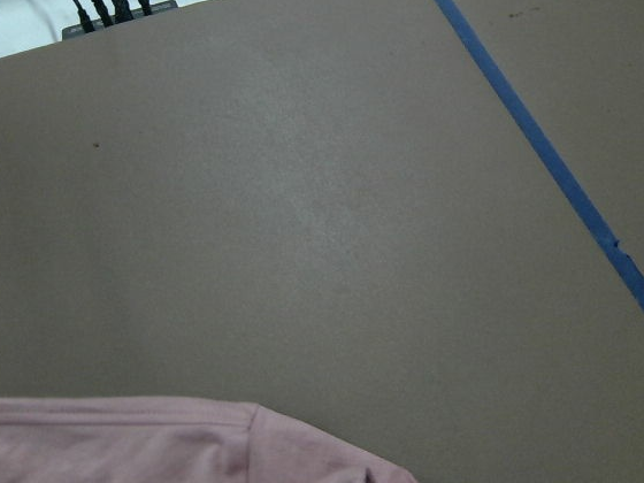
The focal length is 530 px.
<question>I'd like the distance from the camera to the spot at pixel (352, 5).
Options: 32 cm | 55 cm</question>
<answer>32 cm</answer>
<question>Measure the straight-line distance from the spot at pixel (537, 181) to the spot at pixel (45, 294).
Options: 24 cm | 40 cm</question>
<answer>24 cm</answer>
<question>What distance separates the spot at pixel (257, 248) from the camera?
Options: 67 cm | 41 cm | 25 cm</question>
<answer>25 cm</answer>
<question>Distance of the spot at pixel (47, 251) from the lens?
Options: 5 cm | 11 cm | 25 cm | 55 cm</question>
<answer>25 cm</answer>
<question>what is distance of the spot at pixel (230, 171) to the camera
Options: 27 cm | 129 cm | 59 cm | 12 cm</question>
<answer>27 cm</answer>
